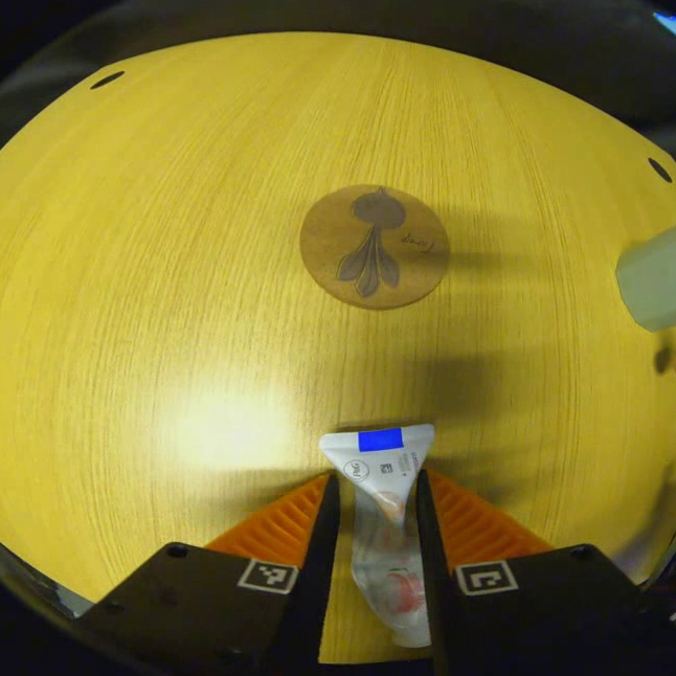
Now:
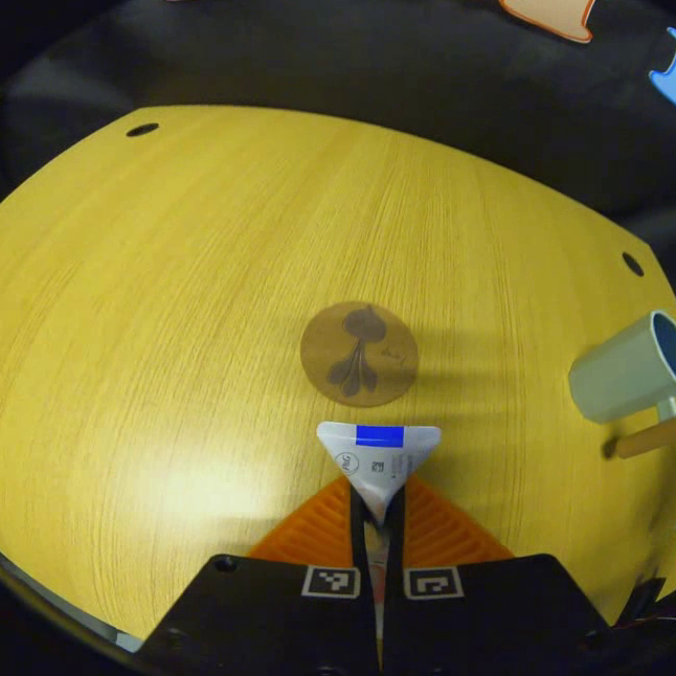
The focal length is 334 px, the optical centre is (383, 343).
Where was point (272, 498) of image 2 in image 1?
[280, 440]
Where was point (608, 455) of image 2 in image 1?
[661, 369]
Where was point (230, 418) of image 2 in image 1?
[219, 340]
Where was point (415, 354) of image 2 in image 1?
[444, 238]
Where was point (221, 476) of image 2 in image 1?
[215, 417]
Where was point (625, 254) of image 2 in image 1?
[651, 160]
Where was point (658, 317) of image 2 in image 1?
out of view
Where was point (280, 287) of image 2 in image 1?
[270, 180]
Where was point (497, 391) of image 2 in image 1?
[544, 288]
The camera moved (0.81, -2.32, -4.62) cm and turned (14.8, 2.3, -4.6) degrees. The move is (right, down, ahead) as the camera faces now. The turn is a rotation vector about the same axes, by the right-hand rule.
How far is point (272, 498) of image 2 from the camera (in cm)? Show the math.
Same point in image 1: (280, 440)
Lens distortion: too large to triangulate
Estimated depth ~ 17.3 cm
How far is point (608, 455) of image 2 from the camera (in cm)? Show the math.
Same point in image 1: (661, 369)
Lens distortion: too large to triangulate
Estimated depth ~ 24.5 cm
